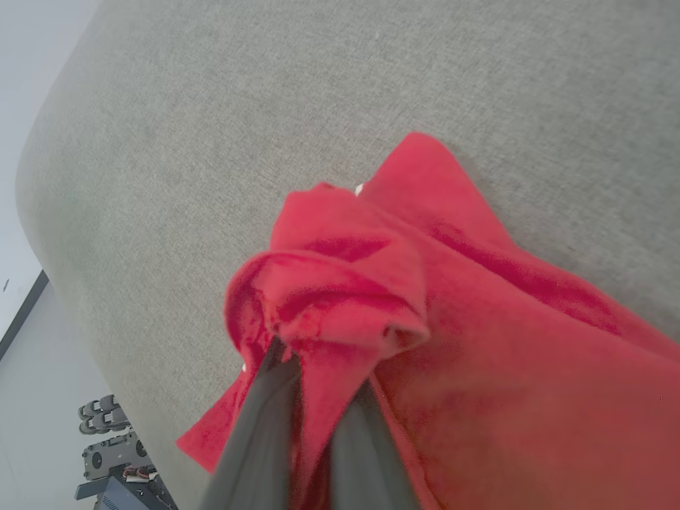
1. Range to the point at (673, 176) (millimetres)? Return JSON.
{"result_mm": 127}
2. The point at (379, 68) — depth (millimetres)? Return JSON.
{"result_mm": 180}
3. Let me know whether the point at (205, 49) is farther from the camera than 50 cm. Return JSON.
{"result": false}
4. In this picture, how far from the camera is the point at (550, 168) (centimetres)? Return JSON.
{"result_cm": 14.1}
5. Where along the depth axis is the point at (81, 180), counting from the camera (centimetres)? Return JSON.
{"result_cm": 28.8}
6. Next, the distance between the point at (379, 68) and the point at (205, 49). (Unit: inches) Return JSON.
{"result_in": 5.7}
